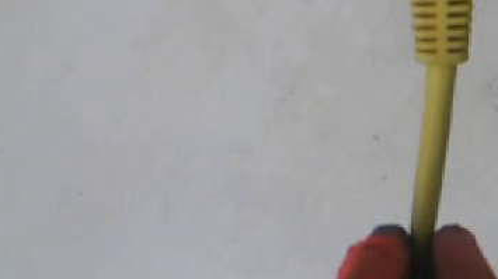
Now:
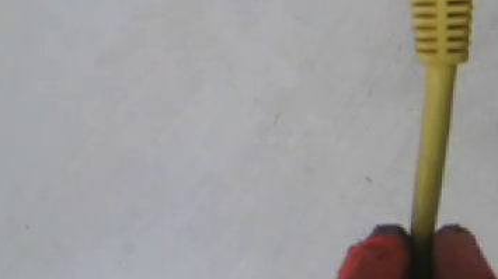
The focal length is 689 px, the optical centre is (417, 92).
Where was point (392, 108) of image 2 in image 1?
[392, 76]
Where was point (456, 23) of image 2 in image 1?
moved
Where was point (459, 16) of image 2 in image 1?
moved
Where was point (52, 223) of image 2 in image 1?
[98, 194]
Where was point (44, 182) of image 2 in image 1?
[89, 159]
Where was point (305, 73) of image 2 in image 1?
[313, 49]
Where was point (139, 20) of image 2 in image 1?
[166, 10]
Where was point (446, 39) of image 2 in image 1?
moved
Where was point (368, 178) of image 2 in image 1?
[374, 139]
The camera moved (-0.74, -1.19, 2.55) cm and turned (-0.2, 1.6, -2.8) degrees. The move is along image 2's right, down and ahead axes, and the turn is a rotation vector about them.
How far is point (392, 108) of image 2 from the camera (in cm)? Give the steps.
Same point in image 1: (392, 76)
Lens distortion: small
Without the rotation = (392, 76) rotated by (0.2, -1.6, 2.8) degrees = (374, 72)
Disparity in y = 72 - 108 = -36 px
Pixels from centre = 72 - 92 = -20 px
Depth = (focal length × move down - pixels from centre × move ahead) / disparity = (689 × (-1.19) - (-20) × 2.55) / (-36) = (-819.91 - (-51)) / (-36) = -768.91 / (-36) = 21.4 cm
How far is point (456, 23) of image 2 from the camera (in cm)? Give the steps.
Same point in image 1: it moved, so can't triangulate
Depth ≈ 10.5 cm
